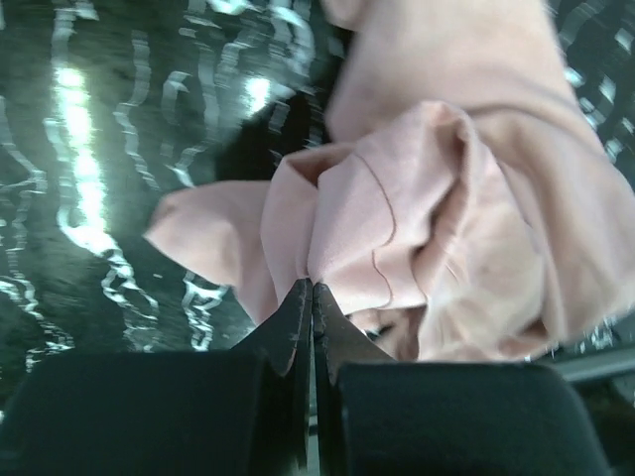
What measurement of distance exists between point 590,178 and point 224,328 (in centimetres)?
27.6

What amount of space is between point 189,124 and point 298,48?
7.5 centimetres

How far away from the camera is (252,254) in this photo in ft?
0.74

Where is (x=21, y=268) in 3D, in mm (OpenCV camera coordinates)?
(-172, 15, 221)

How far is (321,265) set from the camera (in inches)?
5.93

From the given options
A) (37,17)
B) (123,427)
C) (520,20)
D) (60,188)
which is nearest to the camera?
(123,427)

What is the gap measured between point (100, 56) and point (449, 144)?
6.96 inches

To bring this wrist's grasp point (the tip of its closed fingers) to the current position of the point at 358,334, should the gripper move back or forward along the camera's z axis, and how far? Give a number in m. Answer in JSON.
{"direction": "back", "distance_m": 0.056}

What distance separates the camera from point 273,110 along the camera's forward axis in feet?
0.74

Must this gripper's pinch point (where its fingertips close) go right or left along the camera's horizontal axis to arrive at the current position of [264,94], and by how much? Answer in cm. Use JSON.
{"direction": "left", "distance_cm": 2.9}

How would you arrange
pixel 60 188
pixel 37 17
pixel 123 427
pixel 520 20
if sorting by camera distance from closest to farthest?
pixel 123 427 < pixel 37 17 < pixel 60 188 < pixel 520 20

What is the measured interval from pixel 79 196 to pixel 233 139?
9.1 centimetres

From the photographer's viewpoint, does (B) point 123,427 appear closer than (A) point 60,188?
Yes

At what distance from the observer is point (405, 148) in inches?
6.83

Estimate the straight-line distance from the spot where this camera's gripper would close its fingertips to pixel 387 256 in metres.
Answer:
0.05

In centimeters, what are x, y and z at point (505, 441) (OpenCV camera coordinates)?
(1.5, 1.6, 3.1)

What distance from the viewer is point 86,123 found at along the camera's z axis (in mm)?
200

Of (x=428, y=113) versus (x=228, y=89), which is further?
(x=228, y=89)

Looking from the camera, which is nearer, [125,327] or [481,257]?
[481,257]

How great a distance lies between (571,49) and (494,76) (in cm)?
7.8

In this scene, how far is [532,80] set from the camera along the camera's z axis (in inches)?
10.01

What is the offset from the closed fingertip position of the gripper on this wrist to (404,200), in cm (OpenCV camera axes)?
(4.0, -3.8, 2.3)

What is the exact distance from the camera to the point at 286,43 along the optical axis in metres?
0.21

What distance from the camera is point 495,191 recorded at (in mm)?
211

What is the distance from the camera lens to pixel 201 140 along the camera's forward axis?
0.726ft

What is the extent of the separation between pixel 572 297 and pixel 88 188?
31.7cm

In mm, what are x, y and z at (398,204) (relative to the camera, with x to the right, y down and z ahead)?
(35, -16, 171)
